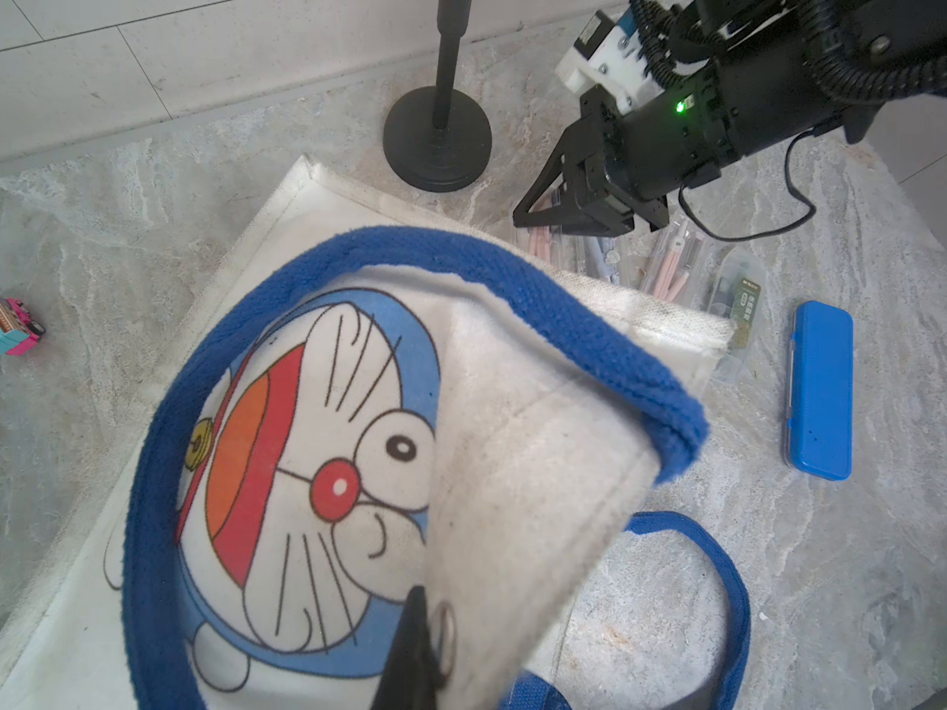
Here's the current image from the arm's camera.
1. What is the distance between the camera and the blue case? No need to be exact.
0.36 m
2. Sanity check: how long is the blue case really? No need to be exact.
0.16 m
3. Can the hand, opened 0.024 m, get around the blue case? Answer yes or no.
no
